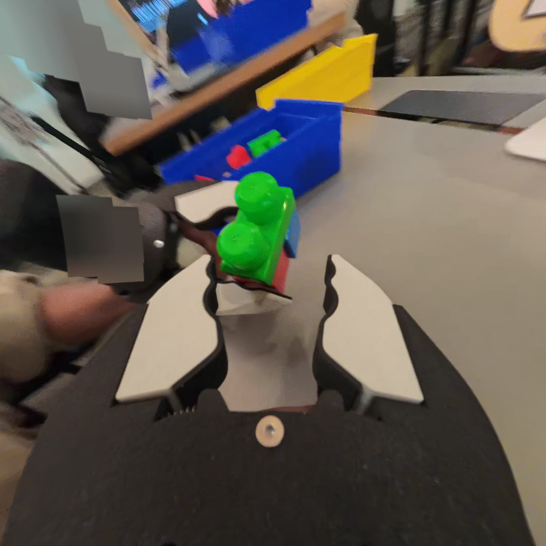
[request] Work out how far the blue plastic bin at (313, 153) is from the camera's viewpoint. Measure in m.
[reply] Depth: 0.360 m.
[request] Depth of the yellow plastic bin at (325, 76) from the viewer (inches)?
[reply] Looks like 21.1 in.
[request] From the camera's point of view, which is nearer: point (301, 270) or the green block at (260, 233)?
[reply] The green block at (260, 233) is closer.
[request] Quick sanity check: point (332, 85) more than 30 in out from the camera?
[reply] no
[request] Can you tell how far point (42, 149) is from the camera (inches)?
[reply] 141.3 in.
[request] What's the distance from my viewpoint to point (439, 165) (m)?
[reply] It's 0.336 m away.
